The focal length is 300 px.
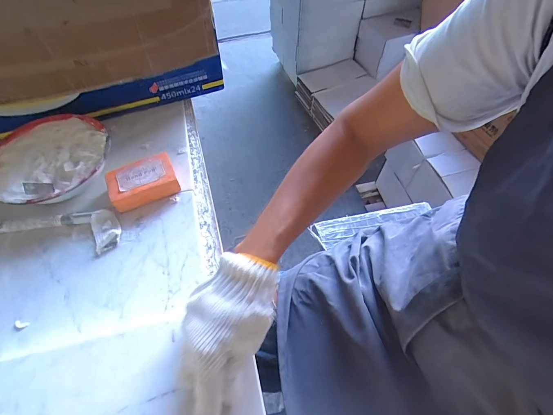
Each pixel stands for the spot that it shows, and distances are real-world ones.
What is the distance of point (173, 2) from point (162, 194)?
28.7cm

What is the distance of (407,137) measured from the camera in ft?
1.059

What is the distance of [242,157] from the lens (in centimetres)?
165.3

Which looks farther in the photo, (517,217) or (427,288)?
(427,288)

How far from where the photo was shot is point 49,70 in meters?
0.465

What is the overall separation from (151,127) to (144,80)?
0.080 m

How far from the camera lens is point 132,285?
37.9 cm

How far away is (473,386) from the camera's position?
0.913 ft

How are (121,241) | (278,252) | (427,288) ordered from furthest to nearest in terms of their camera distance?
1. (121,241)
2. (427,288)
3. (278,252)

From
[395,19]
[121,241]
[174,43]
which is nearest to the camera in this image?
[121,241]

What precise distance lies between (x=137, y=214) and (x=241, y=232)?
92.6 cm

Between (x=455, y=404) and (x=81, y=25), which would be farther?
(x=81, y=25)

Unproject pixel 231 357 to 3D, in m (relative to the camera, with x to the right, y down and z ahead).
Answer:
(-0.041, 0.136, 0.276)

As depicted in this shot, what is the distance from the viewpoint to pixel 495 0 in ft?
0.644

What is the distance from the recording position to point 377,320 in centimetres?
39.5

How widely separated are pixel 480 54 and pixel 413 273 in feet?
0.778

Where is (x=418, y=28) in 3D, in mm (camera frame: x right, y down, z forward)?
(632, -800, 1359)

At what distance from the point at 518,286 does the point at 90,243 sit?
1.509 feet

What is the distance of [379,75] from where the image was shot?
60.29 inches

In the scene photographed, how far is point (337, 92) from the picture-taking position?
1565mm

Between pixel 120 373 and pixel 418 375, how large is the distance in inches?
12.39

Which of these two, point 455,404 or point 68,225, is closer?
point 455,404

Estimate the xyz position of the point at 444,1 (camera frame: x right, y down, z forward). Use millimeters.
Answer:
(717, -879, 1301)
